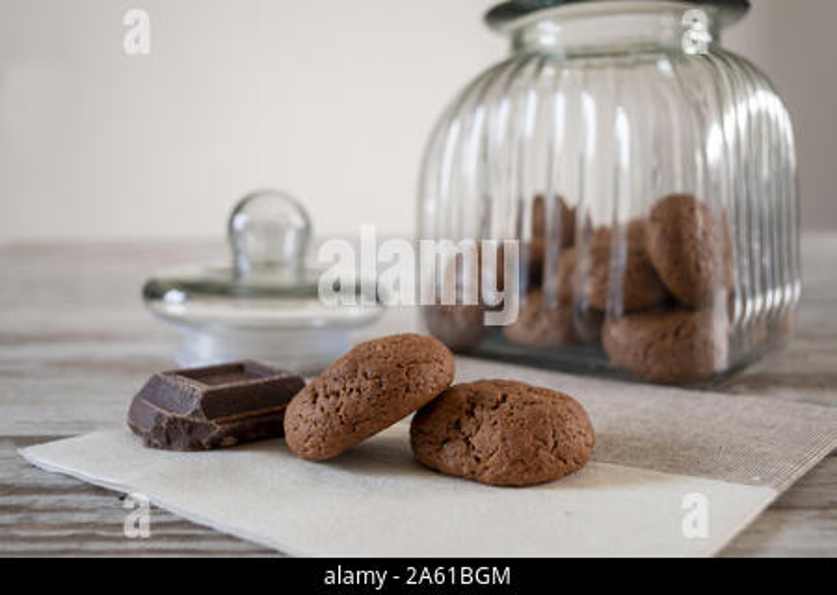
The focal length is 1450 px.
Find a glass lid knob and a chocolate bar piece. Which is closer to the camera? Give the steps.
Glass lid knob: pixel (268, 233), depth ≈ 61.5 cm
Chocolate bar piece: pixel (212, 406), depth ≈ 47.1 cm
Depths: 47.1 < 61.5
Closer: chocolate bar piece
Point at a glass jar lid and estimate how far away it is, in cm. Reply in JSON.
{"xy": [259, 277], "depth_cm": 61.0}
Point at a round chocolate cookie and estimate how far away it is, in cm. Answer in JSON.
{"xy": [503, 434], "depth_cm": 44.0}
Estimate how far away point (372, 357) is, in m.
0.450
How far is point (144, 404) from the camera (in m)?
0.481
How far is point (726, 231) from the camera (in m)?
0.559
